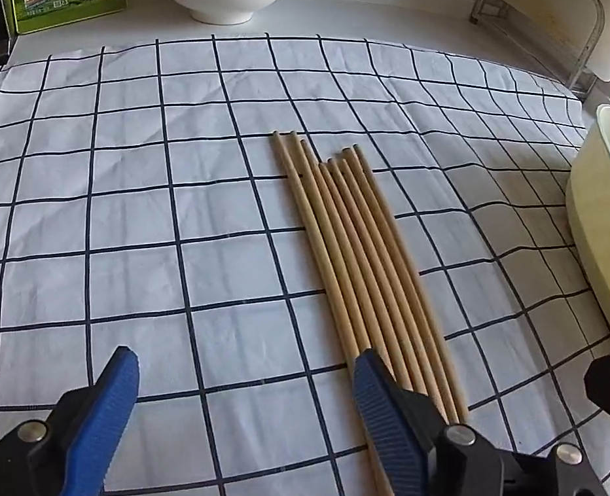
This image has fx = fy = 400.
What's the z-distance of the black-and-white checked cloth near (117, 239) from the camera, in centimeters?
About 18.6 cm.
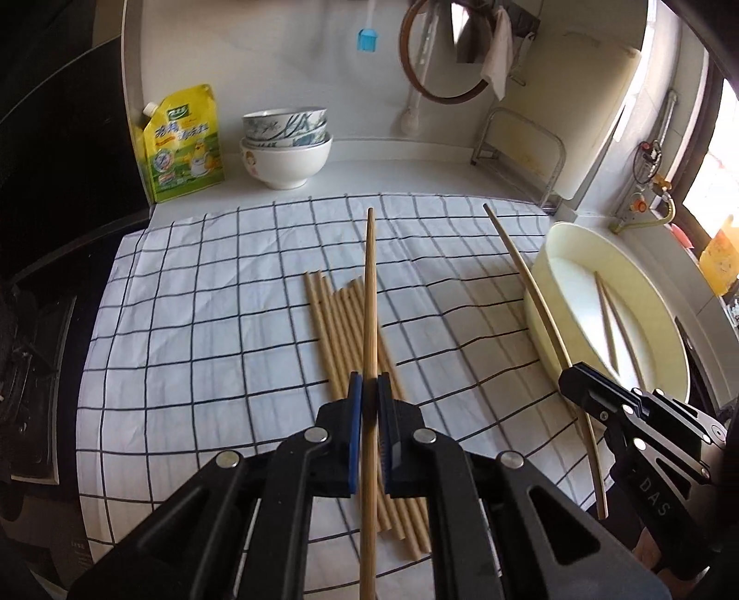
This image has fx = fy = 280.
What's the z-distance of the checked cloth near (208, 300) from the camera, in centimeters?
About 24.1 cm.
